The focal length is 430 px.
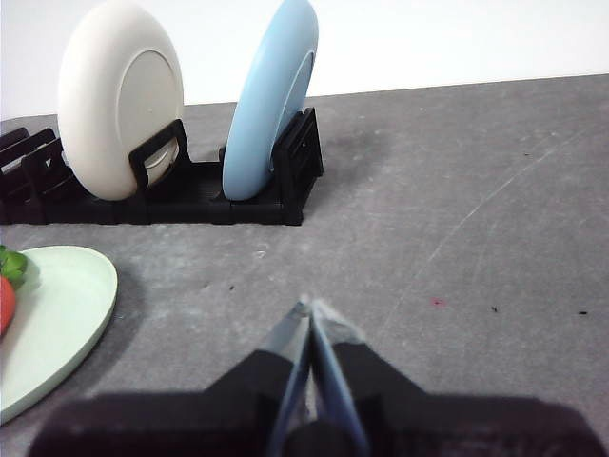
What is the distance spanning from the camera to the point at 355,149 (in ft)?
1.85

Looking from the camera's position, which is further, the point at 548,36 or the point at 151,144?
the point at 548,36

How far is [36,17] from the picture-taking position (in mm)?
810

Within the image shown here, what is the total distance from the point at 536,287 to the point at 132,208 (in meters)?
0.39

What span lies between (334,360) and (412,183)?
396 millimetres

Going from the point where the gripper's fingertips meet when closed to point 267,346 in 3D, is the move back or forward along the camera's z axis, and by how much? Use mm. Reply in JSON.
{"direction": "back", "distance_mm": 36}

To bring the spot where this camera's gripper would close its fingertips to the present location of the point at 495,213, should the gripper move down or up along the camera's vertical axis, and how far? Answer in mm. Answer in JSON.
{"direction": "up", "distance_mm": 38}

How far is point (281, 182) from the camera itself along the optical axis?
413mm

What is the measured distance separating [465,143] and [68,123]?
0.43 metres

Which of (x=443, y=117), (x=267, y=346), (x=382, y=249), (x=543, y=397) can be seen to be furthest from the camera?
(x=443, y=117)

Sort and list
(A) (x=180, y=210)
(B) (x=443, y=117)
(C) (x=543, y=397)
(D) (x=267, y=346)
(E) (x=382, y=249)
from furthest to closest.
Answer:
1. (B) (x=443, y=117)
2. (A) (x=180, y=210)
3. (E) (x=382, y=249)
4. (C) (x=543, y=397)
5. (D) (x=267, y=346)

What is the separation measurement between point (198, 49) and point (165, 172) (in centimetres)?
36.9

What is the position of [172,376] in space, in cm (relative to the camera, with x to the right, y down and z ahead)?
(-8.9, 9.5, 27.5)

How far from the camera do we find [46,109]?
3.000 ft

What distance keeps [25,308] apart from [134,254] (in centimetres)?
9.8

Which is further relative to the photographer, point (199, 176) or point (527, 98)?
point (527, 98)

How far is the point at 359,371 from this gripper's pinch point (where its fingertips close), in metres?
0.05

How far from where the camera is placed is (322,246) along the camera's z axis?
391 mm

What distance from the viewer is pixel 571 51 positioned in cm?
65.9

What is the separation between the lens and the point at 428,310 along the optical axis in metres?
0.30

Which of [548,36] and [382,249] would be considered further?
[548,36]

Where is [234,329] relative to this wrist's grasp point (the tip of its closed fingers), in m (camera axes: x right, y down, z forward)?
(-0.056, 0.048, 0.176)

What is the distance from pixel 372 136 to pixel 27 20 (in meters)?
0.72

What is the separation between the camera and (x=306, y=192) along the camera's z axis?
476 mm

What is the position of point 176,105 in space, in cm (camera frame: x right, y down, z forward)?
(-16.3, -14.7, 51.8)

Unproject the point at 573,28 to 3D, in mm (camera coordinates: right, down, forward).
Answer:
(389, -297, 640)

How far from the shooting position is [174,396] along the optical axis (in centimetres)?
5.7
